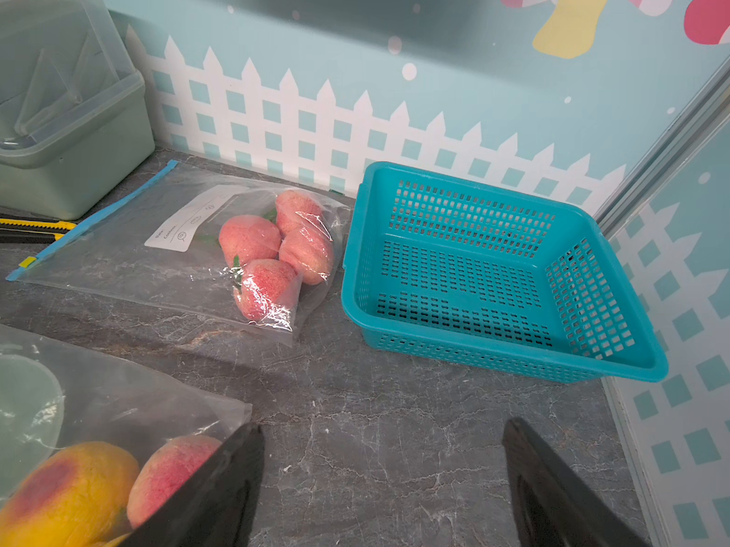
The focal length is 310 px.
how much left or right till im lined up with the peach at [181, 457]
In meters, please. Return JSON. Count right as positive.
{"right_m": -0.156}
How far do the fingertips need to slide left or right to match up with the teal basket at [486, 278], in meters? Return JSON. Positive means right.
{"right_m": 0.166}
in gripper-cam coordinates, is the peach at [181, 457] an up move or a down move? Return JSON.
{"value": "down"}
